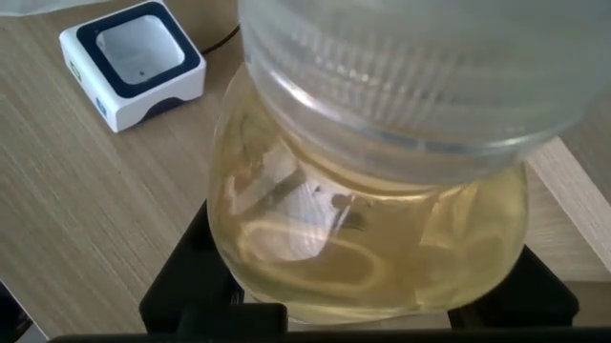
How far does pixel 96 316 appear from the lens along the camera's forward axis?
0.913ft

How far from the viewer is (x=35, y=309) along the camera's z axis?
26.2cm

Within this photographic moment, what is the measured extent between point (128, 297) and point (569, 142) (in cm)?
38.0

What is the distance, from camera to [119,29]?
12.01 inches

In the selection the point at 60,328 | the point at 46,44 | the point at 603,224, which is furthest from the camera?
the point at 46,44

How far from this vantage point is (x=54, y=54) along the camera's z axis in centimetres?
32.5

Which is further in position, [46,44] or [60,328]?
[46,44]

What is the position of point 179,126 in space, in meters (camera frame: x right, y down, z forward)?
(-0.145, -0.050, 0.362)

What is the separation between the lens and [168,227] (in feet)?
1.069

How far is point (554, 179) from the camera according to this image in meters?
0.204

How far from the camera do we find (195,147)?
1.191 ft

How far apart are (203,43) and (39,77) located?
18.0 centimetres

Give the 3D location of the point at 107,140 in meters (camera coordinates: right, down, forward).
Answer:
(-0.207, -0.030, 0.324)

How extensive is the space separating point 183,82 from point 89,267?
202 mm

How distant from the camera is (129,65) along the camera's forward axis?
11.85 inches

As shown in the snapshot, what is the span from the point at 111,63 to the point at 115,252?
0.183m

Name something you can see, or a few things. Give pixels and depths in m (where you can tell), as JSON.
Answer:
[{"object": "scanner", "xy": [134, 62], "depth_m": 0.303}, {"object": "bottle", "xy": [371, 229]}]

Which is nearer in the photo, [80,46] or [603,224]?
[603,224]
